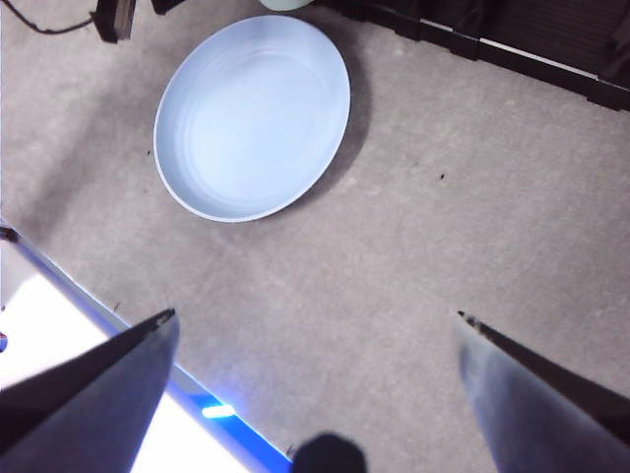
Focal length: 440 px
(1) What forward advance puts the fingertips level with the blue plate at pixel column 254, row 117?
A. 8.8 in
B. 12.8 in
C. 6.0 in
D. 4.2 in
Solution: B.
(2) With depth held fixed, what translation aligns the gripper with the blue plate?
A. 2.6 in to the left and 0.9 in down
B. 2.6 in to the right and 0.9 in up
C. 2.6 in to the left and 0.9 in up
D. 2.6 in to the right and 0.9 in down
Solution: C.
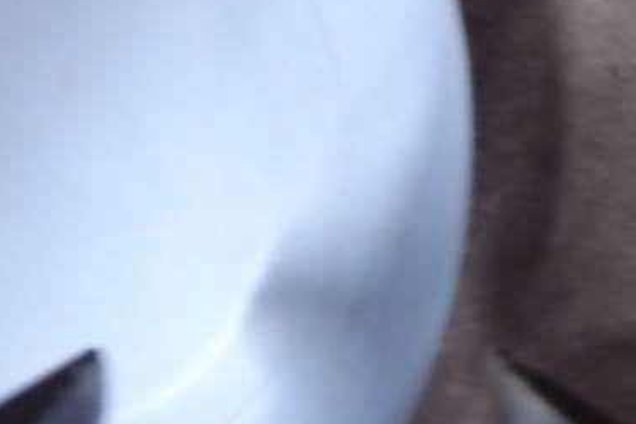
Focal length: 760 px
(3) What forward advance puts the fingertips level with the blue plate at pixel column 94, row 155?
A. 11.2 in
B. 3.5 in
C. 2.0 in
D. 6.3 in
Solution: C.
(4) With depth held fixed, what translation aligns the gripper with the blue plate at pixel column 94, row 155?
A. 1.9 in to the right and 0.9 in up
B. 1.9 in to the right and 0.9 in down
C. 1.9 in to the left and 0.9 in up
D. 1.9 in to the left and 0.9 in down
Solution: C.
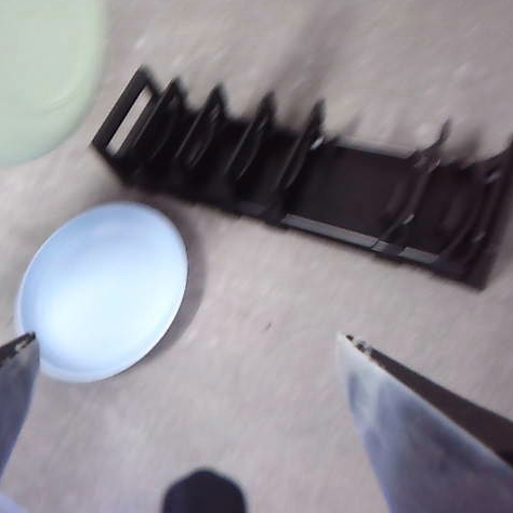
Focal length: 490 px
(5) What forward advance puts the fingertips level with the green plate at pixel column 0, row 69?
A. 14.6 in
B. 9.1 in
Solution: B.
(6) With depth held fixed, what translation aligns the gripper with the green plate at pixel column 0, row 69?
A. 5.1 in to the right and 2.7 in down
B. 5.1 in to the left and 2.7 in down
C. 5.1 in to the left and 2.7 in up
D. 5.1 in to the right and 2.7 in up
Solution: C.
